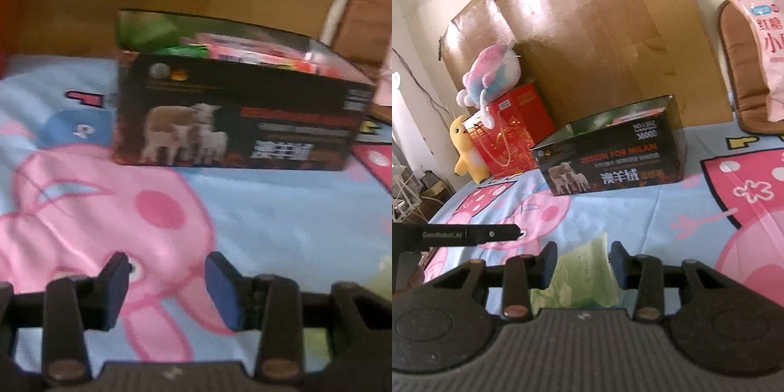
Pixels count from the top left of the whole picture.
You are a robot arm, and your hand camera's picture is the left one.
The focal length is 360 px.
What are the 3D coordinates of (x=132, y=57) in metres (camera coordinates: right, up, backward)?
(-0.036, 0.080, -0.195)

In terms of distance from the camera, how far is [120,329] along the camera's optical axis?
15.9 cm

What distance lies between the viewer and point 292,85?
0.23 metres

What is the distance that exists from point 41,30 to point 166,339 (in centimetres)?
37.8

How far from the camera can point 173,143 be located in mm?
240

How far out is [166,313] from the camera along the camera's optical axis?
0.17 m

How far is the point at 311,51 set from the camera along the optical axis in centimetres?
33.4

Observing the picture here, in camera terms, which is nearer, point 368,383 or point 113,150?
point 368,383

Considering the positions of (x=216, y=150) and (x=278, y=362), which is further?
(x=216, y=150)

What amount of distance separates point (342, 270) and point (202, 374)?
179 mm

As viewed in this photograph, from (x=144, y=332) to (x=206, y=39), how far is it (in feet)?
0.86

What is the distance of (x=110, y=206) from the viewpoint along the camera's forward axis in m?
0.21

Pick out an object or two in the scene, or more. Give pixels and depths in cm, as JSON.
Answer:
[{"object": "open black box", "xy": [237, 121], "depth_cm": 23.8}]

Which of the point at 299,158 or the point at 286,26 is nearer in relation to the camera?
the point at 299,158

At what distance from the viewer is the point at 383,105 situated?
44.4 centimetres

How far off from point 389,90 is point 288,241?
35.4 centimetres

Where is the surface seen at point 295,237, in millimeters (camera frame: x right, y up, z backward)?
(64, -27, -227)

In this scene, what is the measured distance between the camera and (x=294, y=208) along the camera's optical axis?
24.7 centimetres
